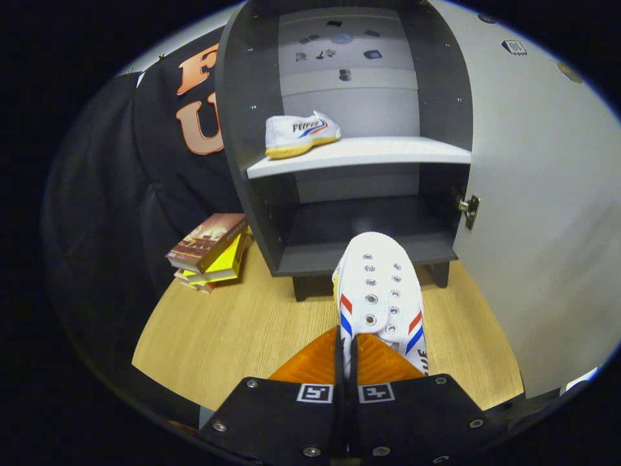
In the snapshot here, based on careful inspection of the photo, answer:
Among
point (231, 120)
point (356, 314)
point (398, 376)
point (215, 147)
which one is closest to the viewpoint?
point (398, 376)

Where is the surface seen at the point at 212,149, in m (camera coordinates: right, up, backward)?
(-0.366, 0.339, -0.654)

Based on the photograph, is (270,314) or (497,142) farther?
(270,314)

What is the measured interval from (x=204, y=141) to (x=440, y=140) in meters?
0.730

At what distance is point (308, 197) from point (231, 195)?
381 millimetres

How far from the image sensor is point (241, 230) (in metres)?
0.591

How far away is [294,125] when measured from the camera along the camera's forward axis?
266mm

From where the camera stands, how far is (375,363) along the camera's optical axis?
0.282 feet

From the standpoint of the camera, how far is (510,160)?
0.143 metres

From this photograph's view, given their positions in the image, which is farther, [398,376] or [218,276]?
[218,276]

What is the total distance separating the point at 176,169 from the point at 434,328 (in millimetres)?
1015

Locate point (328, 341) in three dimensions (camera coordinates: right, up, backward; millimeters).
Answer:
(9, -79, -118)

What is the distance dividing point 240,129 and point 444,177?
1.230 feet

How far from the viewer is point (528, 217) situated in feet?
0.434

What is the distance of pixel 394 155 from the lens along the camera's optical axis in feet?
0.793

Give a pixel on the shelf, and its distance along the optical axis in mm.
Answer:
(325, 156), 263 mm

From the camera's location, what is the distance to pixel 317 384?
73mm

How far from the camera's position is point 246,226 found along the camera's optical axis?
60.9cm
